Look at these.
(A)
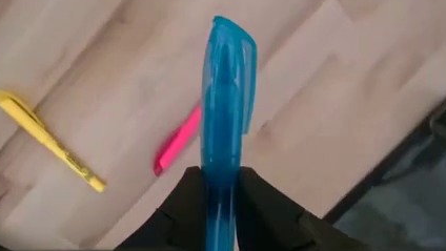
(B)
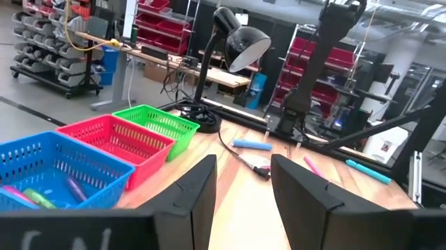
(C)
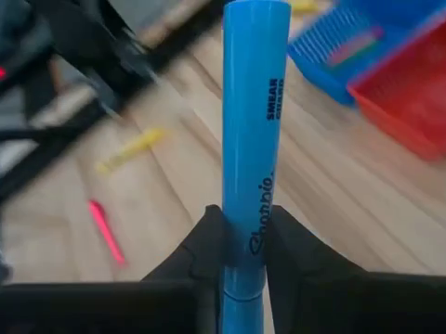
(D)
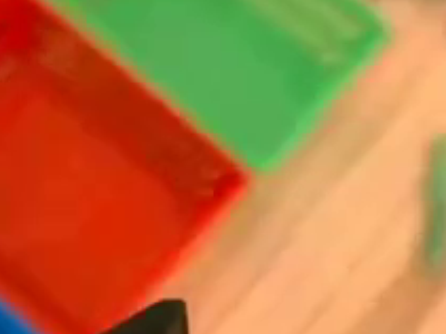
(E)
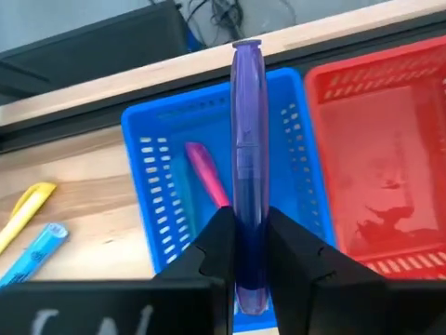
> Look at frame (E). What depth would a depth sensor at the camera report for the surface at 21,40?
1169 mm
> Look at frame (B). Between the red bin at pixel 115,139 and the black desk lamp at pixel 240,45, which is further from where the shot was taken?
The black desk lamp
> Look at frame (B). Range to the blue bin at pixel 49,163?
334 mm
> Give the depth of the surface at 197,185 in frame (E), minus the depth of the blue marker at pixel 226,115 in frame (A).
138 mm
